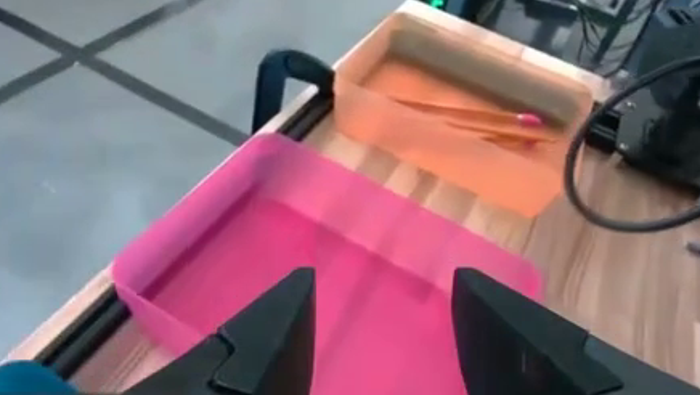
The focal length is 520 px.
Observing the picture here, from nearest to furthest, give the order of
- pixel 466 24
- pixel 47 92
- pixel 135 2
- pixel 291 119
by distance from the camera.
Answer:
pixel 291 119
pixel 466 24
pixel 47 92
pixel 135 2

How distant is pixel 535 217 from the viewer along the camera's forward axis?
532mm

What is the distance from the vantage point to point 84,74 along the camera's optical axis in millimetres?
2043

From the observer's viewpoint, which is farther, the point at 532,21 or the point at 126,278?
the point at 532,21

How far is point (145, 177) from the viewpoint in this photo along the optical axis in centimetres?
172.1

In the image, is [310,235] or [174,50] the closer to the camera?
[310,235]

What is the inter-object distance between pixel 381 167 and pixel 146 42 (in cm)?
206.6

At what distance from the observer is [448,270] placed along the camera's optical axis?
438 mm

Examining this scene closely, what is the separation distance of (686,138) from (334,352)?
47.7cm

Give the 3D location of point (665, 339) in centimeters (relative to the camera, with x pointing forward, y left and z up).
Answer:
(45.4, -27.7, -12.5)

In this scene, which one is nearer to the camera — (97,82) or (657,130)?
(657,130)

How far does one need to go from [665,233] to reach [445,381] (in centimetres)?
32.7

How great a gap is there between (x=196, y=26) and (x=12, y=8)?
31.19 inches

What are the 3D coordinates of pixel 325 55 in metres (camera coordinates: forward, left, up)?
(2.426, 0.116, 0.660)

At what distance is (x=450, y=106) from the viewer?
63.3cm

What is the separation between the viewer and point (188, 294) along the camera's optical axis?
398mm

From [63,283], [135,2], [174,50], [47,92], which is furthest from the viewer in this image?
[135,2]

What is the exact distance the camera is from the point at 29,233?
148.8cm

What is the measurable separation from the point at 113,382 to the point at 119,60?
6.880ft

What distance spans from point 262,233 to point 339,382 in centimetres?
14.7

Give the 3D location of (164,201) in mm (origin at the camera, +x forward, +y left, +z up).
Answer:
(1660, 595, -13)

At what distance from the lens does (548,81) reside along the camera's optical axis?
63.7cm

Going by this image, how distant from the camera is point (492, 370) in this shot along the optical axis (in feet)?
0.278
